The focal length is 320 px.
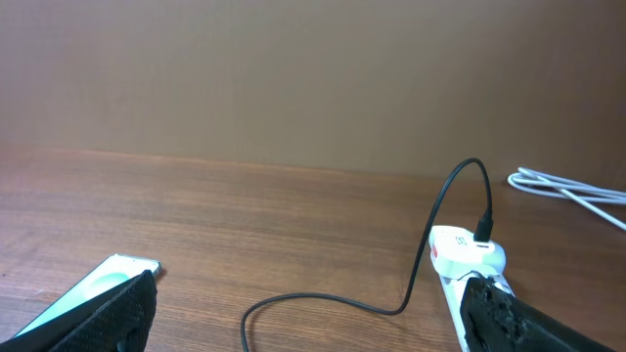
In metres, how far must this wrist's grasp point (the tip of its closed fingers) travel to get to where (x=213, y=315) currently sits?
0.26

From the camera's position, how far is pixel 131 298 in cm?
8.1

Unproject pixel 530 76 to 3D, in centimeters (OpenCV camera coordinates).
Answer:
(37.9, -16.9, 54.0)

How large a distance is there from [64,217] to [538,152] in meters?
0.81

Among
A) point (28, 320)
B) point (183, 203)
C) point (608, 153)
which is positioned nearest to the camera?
point (28, 320)

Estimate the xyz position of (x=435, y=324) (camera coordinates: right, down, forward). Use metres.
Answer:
(0.125, 0.148, 0.313)

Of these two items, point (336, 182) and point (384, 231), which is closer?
point (384, 231)

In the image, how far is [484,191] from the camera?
1.928 ft

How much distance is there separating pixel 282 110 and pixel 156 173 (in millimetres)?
267

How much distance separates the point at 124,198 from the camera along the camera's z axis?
1.682 ft

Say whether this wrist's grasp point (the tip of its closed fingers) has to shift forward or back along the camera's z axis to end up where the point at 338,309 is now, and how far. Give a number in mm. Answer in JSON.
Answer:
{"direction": "forward", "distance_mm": 231}

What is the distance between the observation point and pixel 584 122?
56.2 cm

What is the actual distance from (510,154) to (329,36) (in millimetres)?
406

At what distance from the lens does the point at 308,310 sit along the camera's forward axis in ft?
1.06

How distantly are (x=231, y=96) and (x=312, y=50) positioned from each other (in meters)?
0.18

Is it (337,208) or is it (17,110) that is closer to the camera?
(337,208)

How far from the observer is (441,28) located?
1.718 ft

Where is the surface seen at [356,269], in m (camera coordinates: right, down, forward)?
(0.056, 0.113, 0.381)

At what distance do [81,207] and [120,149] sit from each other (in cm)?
23.9

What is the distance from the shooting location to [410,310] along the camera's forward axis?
0.33 meters

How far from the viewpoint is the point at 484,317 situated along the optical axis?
83mm

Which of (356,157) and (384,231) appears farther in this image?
(356,157)

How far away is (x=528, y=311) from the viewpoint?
71 millimetres

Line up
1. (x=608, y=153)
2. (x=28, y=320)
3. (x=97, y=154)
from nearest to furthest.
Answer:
(x=28, y=320)
(x=608, y=153)
(x=97, y=154)

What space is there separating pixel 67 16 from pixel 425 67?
2.170 feet

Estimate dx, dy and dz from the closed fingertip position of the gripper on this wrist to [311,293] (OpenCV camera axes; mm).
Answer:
(2, 94, 248)

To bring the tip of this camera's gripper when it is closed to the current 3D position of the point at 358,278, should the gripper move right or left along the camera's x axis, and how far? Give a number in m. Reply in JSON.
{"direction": "right", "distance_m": 0.057}
